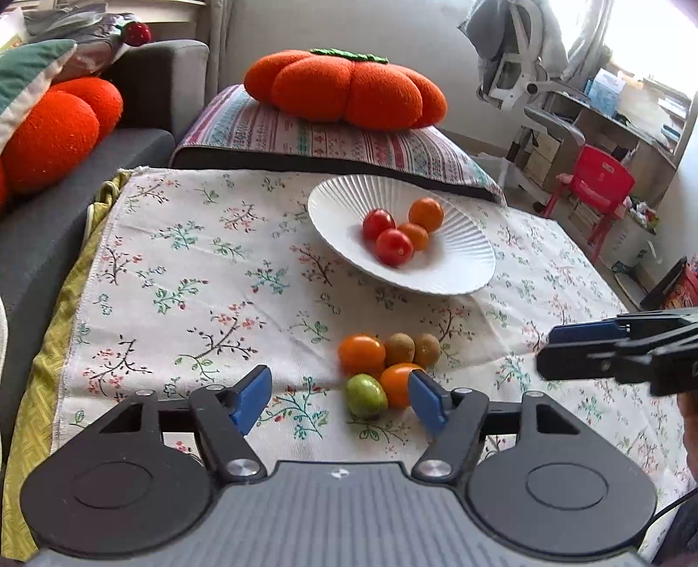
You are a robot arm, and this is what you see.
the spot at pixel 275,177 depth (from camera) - 0.412 meters
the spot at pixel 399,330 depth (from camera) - 0.285 meters
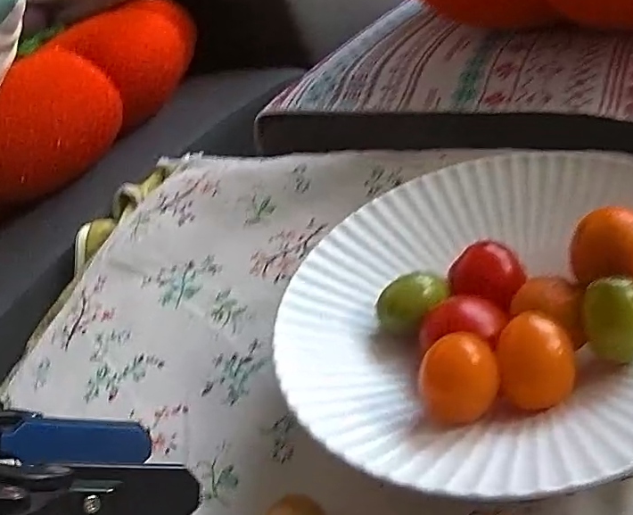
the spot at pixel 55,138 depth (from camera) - 0.530 meters
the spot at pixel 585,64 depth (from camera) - 0.400 meters
